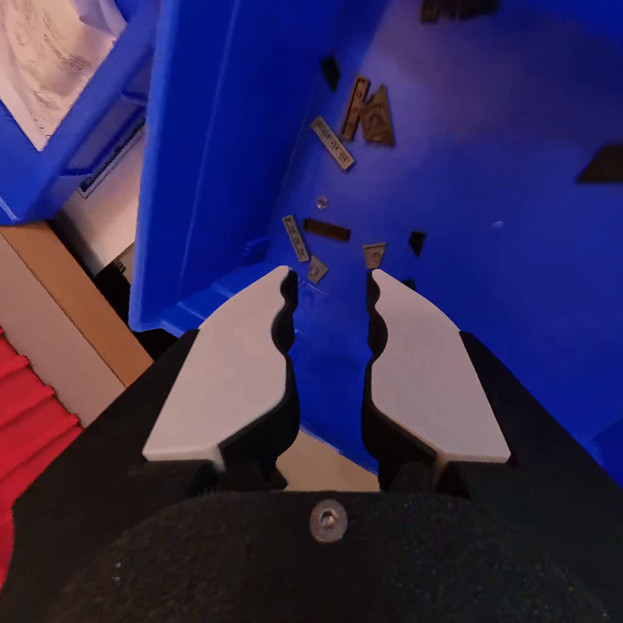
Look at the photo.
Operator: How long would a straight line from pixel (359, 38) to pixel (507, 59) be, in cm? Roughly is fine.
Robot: approx. 8 cm
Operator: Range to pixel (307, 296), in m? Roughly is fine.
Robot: approx. 0.24 m
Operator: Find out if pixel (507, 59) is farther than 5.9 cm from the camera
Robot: yes
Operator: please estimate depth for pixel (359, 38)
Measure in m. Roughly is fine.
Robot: approx. 0.16 m
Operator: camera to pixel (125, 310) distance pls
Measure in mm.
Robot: approx. 319 mm
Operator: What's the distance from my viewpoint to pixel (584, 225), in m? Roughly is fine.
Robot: approx. 0.16 m
